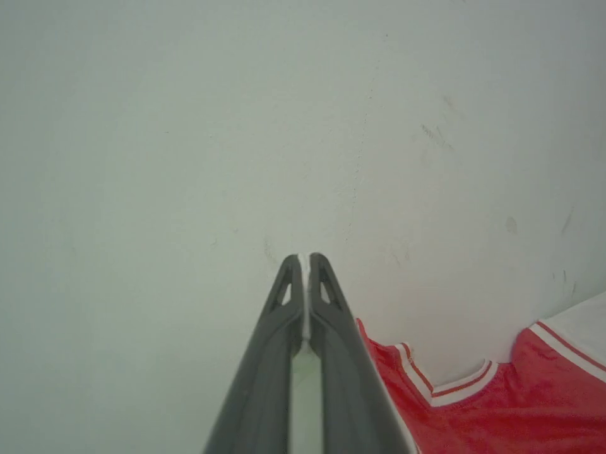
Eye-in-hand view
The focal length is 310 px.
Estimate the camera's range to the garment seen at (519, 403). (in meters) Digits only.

0.268

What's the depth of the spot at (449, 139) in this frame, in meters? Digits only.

0.230

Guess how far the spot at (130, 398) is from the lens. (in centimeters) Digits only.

24.0

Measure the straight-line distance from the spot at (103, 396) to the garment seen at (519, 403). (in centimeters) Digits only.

34.3

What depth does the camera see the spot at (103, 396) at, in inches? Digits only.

9.3

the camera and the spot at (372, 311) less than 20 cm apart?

No.

